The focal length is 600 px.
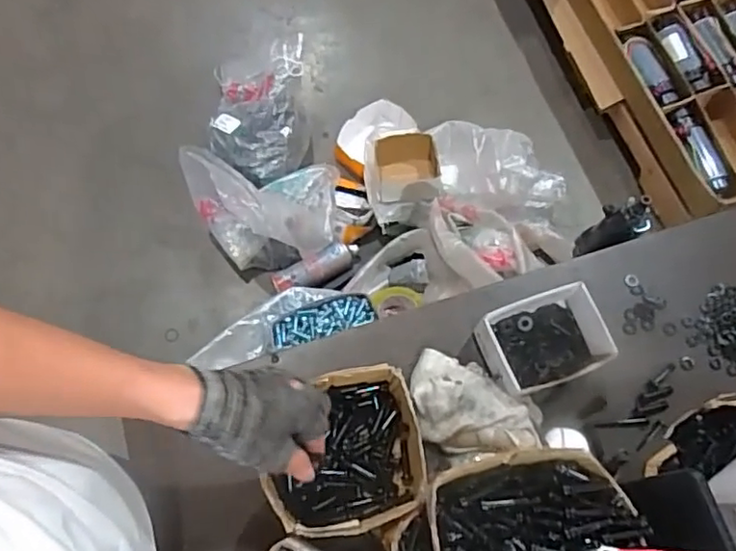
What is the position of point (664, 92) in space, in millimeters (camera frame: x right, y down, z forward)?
(669, -412, 1357)

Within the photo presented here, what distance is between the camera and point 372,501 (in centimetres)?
60.2

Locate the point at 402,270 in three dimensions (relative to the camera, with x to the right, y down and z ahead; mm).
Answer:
(74, -11, 1294)

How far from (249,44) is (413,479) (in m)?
1.229

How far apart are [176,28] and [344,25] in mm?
462

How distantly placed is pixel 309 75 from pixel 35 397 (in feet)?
4.362

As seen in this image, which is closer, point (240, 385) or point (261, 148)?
point (240, 385)

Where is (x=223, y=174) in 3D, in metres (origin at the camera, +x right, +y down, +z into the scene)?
(-0.299, -0.209, 1.248)

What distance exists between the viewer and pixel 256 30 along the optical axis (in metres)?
1.518

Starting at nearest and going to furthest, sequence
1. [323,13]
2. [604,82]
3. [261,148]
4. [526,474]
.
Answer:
1. [526,474]
2. [261,148]
3. [604,82]
4. [323,13]

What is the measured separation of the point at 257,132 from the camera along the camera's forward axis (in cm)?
133.4

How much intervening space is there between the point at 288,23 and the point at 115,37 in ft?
1.491

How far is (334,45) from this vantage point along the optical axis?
1.660 meters

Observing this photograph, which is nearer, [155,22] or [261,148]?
[261,148]

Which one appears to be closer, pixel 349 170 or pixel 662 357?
pixel 662 357

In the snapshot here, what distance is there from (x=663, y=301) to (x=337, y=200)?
0.844 meters

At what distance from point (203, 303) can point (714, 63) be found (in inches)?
51.39

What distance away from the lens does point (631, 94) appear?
142.4 cm

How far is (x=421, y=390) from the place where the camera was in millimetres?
619

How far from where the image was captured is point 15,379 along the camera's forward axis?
39.1 centimetres

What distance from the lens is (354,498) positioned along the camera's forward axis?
0.601 metres

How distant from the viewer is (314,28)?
1661mm

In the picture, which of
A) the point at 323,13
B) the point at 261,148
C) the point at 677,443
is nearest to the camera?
the point at 677,443
